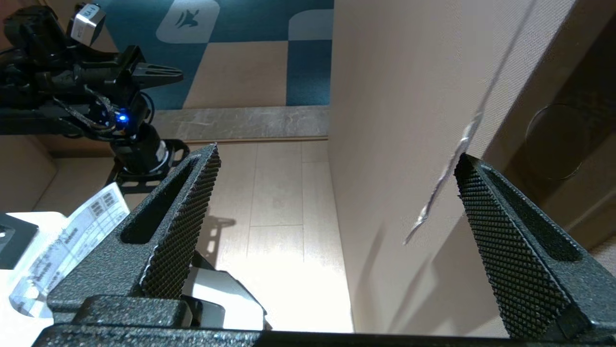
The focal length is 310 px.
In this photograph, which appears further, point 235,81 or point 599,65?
point 235,81

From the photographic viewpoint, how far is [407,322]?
428mm

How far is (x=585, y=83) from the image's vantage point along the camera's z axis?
131 mm

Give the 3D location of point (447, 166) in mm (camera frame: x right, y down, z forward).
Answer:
(123, -7, 274)

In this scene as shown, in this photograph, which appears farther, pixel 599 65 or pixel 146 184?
pixel 146 184

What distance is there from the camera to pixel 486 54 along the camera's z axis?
0.676ft

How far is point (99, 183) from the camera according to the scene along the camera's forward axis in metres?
1.277

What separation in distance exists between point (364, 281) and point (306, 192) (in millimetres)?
550

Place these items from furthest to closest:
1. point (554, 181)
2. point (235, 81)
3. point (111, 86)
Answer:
1. point (235, 81)
2. point (111, 86)
3. point (554, 181)

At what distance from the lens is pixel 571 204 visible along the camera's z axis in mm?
136

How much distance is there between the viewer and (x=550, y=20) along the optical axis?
153mm

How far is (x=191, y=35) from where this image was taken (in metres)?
2.074

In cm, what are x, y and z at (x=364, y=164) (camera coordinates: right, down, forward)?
(11.2, -2.2, 62.5)

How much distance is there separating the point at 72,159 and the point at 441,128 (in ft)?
5.264

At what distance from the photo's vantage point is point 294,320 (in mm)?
919

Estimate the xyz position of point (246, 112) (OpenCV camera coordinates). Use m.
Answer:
(-0.304, -0.306, 1.521)

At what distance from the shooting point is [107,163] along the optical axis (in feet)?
4.440

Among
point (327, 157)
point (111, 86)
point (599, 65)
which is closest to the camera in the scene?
point (599, 65)

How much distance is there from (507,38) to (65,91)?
574 mm

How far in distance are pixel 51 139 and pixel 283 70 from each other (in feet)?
3.697

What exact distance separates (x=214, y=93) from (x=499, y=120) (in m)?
1.604

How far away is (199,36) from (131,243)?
2.284 metres

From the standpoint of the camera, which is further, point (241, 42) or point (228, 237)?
point (241, 42)
